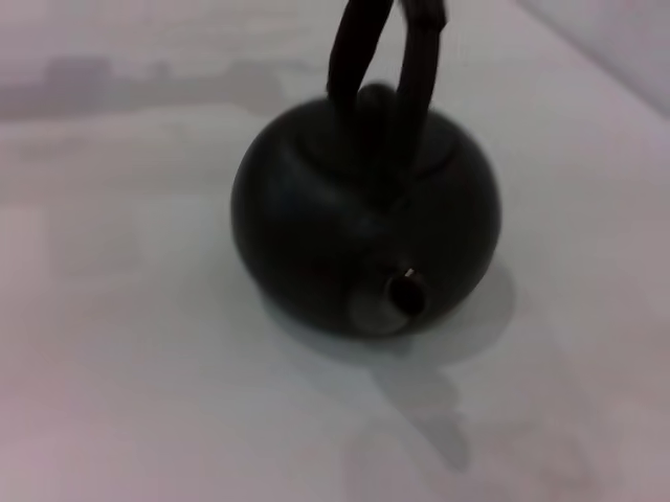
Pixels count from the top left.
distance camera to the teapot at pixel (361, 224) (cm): 24.4
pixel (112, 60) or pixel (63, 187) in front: pixel (63, 187)
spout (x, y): (403, 296)
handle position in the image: (420, 71)
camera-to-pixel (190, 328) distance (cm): 29.8
